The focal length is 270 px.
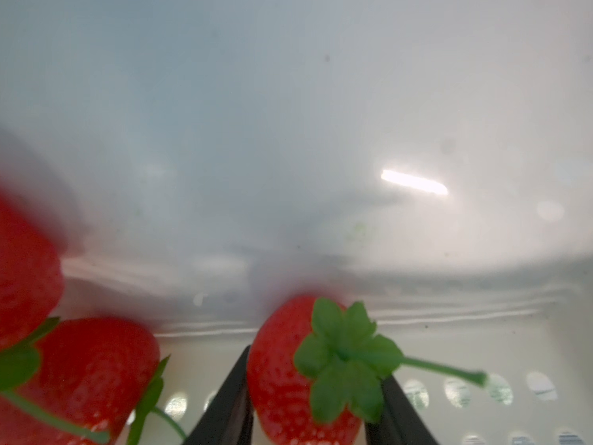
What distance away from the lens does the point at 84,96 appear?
48 millimetres

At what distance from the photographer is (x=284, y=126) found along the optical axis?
0.169 ft

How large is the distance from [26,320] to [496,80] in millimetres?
109

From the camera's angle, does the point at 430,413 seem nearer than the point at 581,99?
No

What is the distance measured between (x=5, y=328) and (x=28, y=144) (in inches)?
1.50

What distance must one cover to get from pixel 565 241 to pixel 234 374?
0.332 feet

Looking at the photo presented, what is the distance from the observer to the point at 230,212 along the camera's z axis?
0.068 metres

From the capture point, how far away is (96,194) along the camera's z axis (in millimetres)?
62

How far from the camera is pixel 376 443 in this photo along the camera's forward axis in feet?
0.255

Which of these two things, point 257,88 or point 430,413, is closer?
point 257,88

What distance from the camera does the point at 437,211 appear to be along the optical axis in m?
0.066

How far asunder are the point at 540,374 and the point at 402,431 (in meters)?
0.069

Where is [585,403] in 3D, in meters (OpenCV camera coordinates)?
(0.095, 0.056, 0.087)

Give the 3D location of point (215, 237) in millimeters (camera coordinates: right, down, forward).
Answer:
(-22, 4, 74)

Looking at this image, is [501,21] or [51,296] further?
[51,296]

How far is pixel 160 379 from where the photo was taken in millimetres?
96

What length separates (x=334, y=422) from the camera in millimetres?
68
